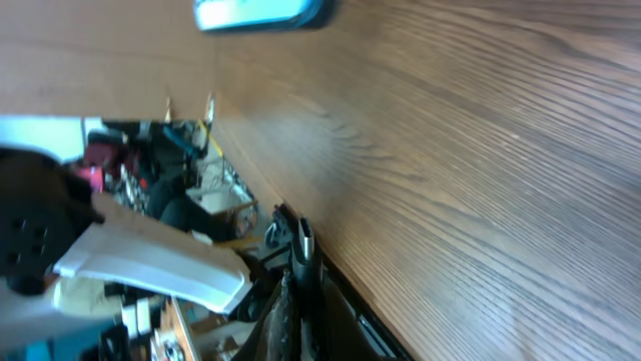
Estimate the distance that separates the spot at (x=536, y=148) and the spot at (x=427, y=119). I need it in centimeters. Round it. 11 cm.
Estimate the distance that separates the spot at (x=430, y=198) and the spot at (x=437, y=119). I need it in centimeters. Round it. 8 cm.
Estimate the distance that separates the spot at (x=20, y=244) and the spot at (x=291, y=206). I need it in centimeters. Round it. 39 cm.
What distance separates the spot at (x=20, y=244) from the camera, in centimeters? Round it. 22 cm.
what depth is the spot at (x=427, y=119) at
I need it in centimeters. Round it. 34 cm.
